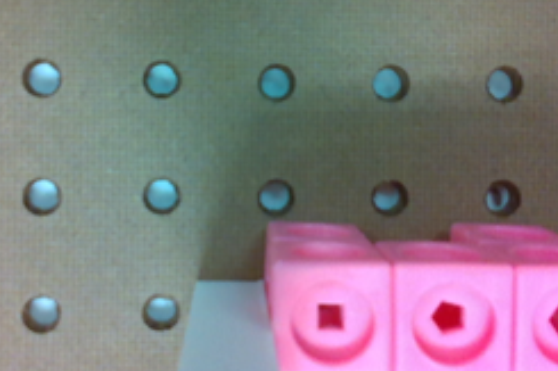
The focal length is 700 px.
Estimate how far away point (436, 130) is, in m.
0.156
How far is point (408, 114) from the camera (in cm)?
15.5
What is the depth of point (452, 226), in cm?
15.6
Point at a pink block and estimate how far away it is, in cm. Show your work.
Pixel: (452, 287)
Endpoints: (395, 311), (511, 311)
Size in pixels = 511 − 395 = 116 px
Actual size ≈ 1.9 cm
Depth = focal length × actual size / size in pixels = 700 × 1.9 / 116 = 11.5 cm
